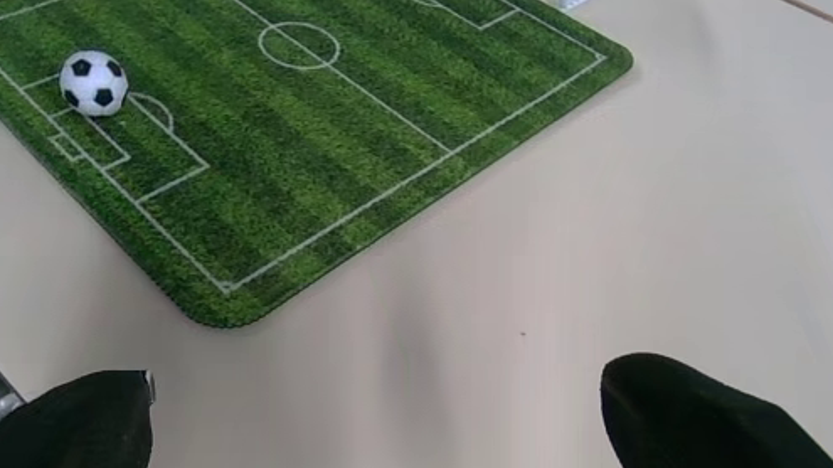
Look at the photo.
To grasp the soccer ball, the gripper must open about 2.5 centimeters.
